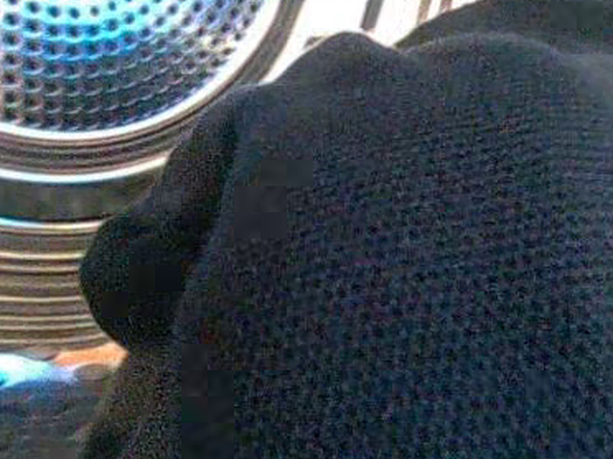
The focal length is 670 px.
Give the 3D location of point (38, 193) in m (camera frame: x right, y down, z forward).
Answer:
(-0.192, -0.026, 0.496)

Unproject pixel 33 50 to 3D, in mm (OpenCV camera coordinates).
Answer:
(-189, -125, 481)

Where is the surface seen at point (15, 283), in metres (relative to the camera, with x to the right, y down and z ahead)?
(-0.203, 0.038, 0.483)

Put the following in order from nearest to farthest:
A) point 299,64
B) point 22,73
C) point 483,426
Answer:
point 483,426
point 299,64
point 22,73

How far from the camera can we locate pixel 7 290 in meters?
0.48

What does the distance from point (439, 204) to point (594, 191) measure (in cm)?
1.3

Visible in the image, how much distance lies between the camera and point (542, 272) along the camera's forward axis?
0.177 ft

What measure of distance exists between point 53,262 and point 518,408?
0.49 metres

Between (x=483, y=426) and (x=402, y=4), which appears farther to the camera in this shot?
(x=402, y=4)

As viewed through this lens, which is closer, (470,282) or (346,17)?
(470,282)

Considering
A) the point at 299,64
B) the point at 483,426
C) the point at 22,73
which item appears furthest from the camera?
the point at 22,73

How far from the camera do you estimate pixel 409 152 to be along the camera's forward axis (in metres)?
0.06

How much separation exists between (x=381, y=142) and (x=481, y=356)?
2.1cm

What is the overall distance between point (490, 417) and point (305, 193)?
0.03 meters

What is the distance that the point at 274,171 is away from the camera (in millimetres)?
66

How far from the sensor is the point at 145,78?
51.3 centimetres

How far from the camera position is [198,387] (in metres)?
0.06

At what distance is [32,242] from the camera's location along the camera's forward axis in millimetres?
495

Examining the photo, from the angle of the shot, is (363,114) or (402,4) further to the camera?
(402,4)

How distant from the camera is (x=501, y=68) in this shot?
2.53 inches

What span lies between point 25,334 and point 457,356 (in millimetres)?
469

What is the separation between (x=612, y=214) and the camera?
5.6 cm
